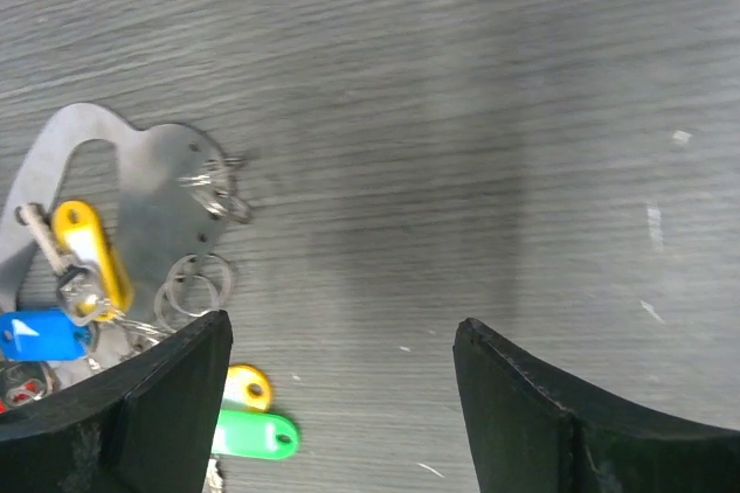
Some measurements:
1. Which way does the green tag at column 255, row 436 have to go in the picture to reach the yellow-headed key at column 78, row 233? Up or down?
Up
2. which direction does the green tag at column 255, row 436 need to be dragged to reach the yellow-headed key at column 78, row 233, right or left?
Left
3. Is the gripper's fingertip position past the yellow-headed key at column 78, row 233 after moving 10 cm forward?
Yes
